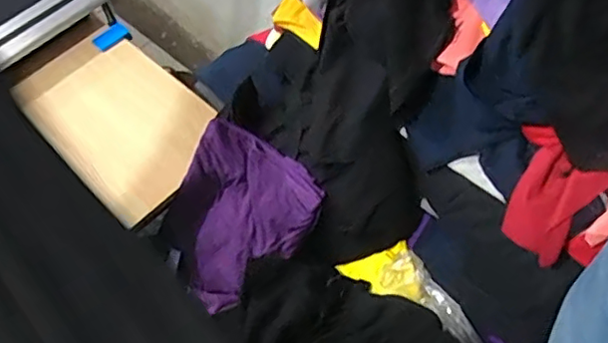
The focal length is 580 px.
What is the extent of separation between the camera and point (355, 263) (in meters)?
0.980

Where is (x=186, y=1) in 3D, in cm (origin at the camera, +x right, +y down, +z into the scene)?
(-38.8, -56.4, 192.8)

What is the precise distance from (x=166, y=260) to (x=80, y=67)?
46.5 centimetres

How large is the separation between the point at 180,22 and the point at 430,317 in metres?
1.851

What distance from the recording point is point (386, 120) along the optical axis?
2.705ft

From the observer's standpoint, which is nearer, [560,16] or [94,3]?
[560,16]

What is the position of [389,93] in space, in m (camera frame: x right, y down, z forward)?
(0.117, -0.108, 0.801)

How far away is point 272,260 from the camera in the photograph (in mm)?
962

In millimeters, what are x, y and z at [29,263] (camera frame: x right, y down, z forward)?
(-466, 156, 987)

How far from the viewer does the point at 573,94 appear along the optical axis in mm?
680

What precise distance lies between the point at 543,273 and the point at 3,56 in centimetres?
100.8

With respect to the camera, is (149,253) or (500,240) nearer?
(500,240)

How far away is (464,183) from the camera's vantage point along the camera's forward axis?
2.747 feet

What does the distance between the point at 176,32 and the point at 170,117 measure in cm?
133.2

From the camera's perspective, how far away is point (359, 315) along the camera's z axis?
900 millimetres

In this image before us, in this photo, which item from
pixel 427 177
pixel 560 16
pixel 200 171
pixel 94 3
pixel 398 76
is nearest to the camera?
pixel 560 16

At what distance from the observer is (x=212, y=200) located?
3.293 feet

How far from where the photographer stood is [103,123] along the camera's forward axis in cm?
112.6

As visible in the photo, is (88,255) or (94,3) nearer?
(88,255)

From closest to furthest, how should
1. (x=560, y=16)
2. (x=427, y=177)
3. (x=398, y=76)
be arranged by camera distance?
(x=560, y=16), (x=398, y=76), (x=427, y=177)

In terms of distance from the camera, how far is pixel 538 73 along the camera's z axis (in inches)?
26.85

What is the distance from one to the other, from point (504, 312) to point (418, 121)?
0.300m

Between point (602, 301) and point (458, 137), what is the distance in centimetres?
28.3
